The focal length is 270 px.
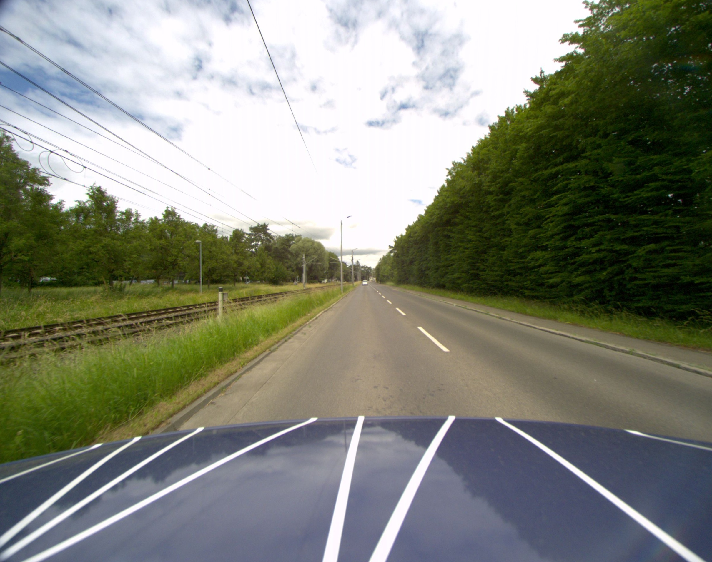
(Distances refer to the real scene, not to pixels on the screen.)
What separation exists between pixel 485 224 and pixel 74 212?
29.1m

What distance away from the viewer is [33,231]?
700 inches

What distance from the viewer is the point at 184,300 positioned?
2260 centimetres

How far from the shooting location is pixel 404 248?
58.5m

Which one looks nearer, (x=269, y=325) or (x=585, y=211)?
(x=269, y=325)

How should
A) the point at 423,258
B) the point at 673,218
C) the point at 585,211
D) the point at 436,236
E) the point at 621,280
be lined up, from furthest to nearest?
the point at 423,258
the point at 436,236
the point at 585,211
the point at 621,280
the point at 673,218

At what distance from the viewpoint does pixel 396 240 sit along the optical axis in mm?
58078

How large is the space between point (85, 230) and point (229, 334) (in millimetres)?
20630

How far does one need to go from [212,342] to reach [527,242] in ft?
48.5

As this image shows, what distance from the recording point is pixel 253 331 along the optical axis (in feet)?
23.5

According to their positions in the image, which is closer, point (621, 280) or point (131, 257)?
point (621, 280)

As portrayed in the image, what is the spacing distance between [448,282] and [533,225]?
15.5 metres

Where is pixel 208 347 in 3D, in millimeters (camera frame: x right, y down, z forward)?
(-2681, 1214, 4929)

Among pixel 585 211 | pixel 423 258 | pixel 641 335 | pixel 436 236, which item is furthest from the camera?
pixel 423 258

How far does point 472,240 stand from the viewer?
20484 millimetres

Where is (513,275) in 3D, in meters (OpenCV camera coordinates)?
(10.54, -0.35, 17.62)

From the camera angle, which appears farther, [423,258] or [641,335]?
[423,258]

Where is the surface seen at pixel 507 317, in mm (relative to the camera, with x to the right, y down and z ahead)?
(6502, 1563, 11309)

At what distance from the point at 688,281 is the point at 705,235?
60.2 inches

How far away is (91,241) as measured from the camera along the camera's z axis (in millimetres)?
22187

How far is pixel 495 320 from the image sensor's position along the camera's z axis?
10819mm

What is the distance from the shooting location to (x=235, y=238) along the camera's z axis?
44677 millimetres

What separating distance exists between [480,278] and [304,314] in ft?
54.6
